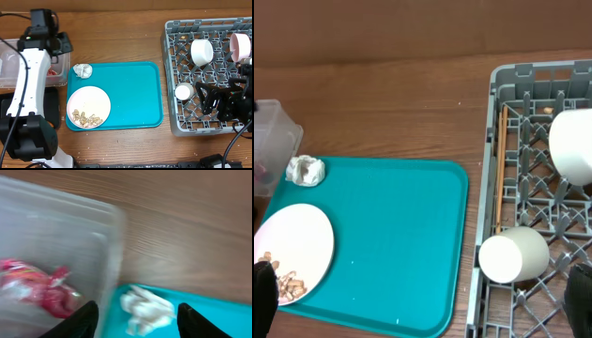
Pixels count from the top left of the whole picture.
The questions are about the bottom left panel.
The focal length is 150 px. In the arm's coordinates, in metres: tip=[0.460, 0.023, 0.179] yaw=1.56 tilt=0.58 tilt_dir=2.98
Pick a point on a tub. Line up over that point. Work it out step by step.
Tub: at (111, 250)
Where the gripper would land: (127, 285)
Gap right in the picture ≈ -0.031 m
Gap up in the picture ≈ 0.062 m
Picture right, in the arm's axes = (cos(yaw), sin(yaw)) = (cos(1.56), sin(1.56)) = (0.011, 1.000)
Picture up, in the arm's axes = (-sin(yaw), cos(yaw)) = (-1.000, 0.011)
Move = gap right · picture right + gap up · picture up = -0.031 · (0.011, 1.000) + 0.062 · (-1.000, 0.011) = (-0.062, -0.030) m
Goal = tip + move = (0.460, 0.023) + (-0.062, -0.030) = (0.398, -0.007) m
Length of the move = √((-0.062)² + (-0.030)²) = 0.069 m
Lined up to begin with (within 0.02 m)? 0.069 ≥ 0.02, so no
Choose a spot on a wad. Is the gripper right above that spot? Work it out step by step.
Wad: at (145, 310)
Where the gripper would land: (127, 285)
Gap right in the picture ≈ 0.026 m
Gap up in the picture ≈ -0.034 m
Picture right, in the arm's axes = (cos(yaw), sin(yaw)) = (cos(1.56), sin(1.56)) = (0.011, 1.000)
Picture up, in the arm's axes = (-sin(yaw), cos(yaw)) = (-1.000, 0.011)
Move = gap right · picture right + gap up · picture up = 0.026 · (0.011, 1.000) + (-0.034) · (-1.000, 0.011) = (0.034, 0.026) m
Goal = tip + move = (0.460, 0.023) + (0.034, 0.026) = (0.494, 0.049) m
Length of the move = √(0.034² + 0.026²) = 0.043 m
Lined up (within 0.02 m)? 0.043 ≥ 0.02, so no
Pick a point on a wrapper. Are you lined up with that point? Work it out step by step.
Wrapper: at (35, 287)
Where the gripper would land: (127, 285)
Gap right in the picture ≈ -0.149 m
Gap up in the picture ≈ -0.003 m
Picture right, in the arm's axes = (cos(yaw), sin(yaw)) = (cos(1.56), sin(1.56)) = (0.011, 1.000)
Picture up, in the arm's axes = (-sin(yaw), cos(yaw)) = (-1.000, 0.011)
Move = gap right · picture right + gap up · picture up = -0.149 · (0.011, 1.000) + (-0.003) · (-1.000, 0.011) = (0.001, -0.149) m
Goal = tip + move = (0.460, 0.023) + (0.001, -0.149) = (0.461, -0.126) m
Length of the move = √(0.001² + (-0.149)²) = 0.149 m
Lined up (within 0.02 m)? 0.149 ≥ 0.02, so no
